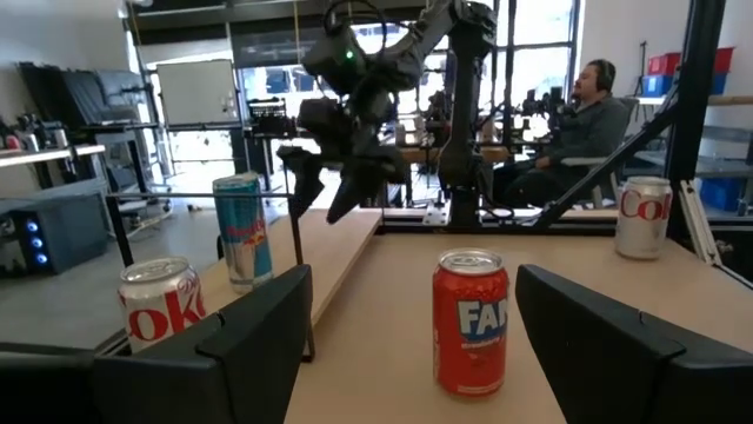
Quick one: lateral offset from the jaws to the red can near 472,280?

I'd say 2.5 inches right.

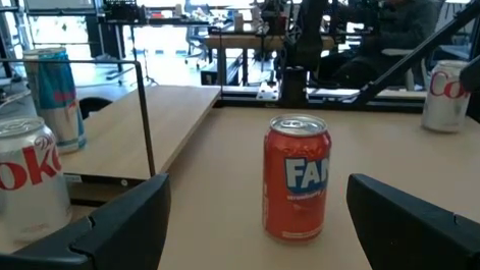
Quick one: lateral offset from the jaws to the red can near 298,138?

I'd say 2.0 inches right.

